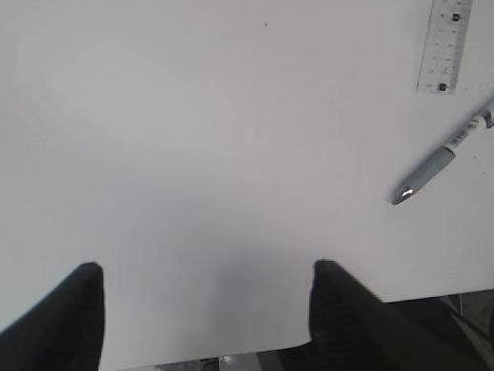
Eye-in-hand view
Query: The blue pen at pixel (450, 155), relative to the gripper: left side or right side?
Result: From what I can see, right.
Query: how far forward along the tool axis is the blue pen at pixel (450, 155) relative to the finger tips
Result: Around 0.226 meters to go.
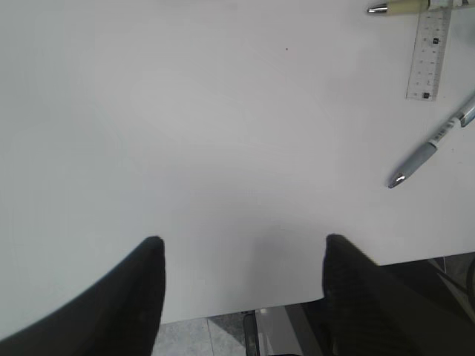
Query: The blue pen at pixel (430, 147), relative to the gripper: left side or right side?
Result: From what I can see, right.
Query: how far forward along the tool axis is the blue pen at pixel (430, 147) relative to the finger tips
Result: Around 0.228 meters to go.
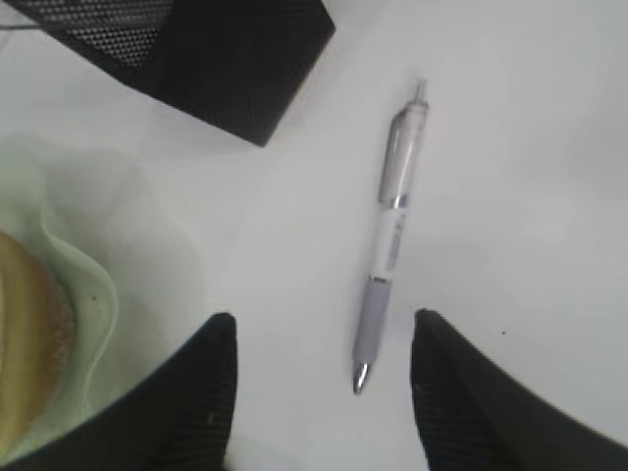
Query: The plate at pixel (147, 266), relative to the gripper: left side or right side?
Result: From what I can see, left.
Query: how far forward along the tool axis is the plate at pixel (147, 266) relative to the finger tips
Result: Around 0.138 meters to go.
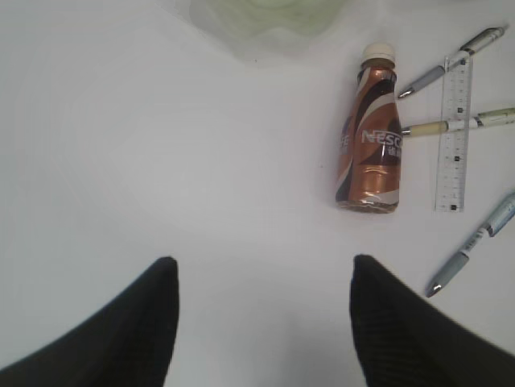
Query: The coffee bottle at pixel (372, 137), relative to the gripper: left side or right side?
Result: From what I can see, right.
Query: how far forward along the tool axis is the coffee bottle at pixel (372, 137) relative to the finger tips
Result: Around 0.247 meters to go.
